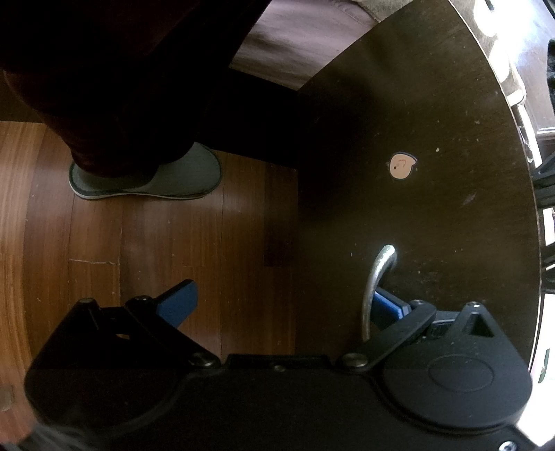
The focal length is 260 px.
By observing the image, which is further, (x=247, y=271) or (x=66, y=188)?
(x=247, y=271)

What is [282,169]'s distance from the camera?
21.70 inches

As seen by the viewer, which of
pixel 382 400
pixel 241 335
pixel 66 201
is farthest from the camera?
pixel 241 335

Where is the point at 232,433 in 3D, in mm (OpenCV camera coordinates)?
(-8, 36, 34)

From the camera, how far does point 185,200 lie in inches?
16.57

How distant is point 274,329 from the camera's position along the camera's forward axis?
1.641 ft

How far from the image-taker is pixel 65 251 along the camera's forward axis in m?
0.305

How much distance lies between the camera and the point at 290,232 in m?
0.548

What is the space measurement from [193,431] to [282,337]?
516mm

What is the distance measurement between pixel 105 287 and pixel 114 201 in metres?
0.137

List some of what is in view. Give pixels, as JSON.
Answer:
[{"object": "metal handle", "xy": [376, 281]}]

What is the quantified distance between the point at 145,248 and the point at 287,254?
0.933 feet

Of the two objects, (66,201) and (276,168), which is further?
(276,168)

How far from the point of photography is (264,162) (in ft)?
1.725

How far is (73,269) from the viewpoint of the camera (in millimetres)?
309

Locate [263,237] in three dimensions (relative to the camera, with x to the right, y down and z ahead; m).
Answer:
(-0.031, 0.021, 0.509)

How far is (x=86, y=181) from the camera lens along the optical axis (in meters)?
0.317

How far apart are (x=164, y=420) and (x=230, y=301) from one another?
17.13 inches
